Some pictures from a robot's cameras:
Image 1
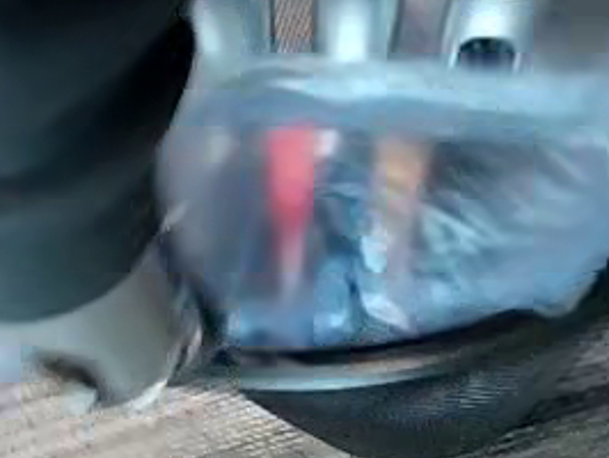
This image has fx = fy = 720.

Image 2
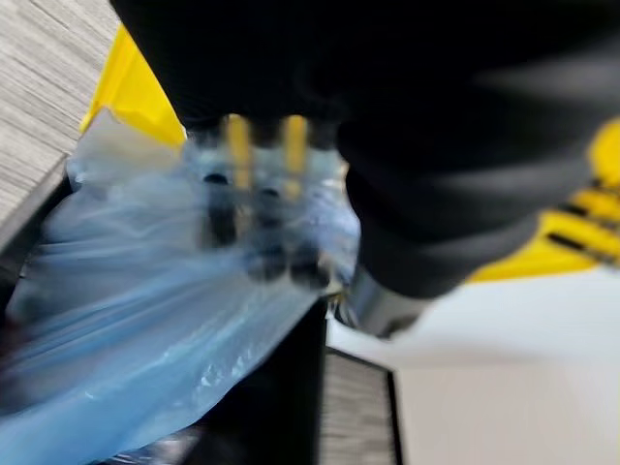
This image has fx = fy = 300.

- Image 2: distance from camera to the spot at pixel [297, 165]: 0.115 m
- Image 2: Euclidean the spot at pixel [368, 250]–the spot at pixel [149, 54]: 0.072 m
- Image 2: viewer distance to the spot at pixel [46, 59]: 0.529 m
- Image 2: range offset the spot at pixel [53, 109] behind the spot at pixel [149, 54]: 0.449 m
